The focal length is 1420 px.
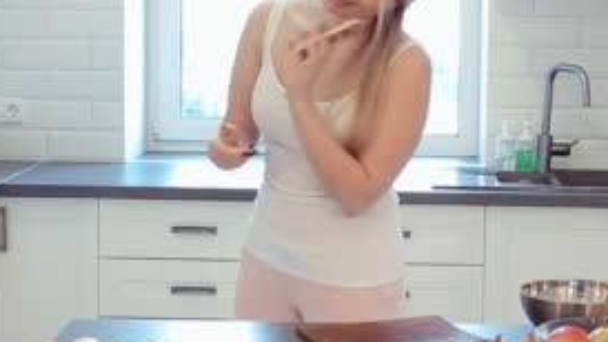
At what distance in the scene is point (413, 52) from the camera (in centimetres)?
278

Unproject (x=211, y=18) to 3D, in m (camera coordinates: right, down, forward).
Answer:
(-0.33, -0.55, 5.10)

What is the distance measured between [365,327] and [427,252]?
1.91m

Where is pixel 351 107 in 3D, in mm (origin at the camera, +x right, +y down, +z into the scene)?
(95, -126, 2828)

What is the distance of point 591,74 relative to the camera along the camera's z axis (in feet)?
15.5

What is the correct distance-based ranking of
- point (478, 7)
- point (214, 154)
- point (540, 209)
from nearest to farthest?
point (214, 154), point (540, 209), point (478, 7)

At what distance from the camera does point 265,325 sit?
2493 millimetres

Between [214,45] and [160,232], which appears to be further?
[214,45]

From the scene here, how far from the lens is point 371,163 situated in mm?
2752

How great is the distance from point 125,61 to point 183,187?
2.24 feet

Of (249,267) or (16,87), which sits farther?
(16,87)

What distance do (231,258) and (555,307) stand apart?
2087mm

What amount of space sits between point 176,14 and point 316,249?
7.82 feet

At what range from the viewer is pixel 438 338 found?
2.30 meters

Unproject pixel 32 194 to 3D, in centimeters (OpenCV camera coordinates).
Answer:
(-81, 7, 427)

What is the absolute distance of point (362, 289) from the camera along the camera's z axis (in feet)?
9.46

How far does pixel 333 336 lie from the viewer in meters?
2.31

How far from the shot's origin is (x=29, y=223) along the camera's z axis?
14.1 feet

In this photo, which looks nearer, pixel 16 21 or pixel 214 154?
pixel 214 154

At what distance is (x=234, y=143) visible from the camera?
2888mm

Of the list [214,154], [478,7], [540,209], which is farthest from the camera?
[478,7]

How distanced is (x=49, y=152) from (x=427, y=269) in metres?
1.38

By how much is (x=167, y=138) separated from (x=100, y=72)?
0.47 metres
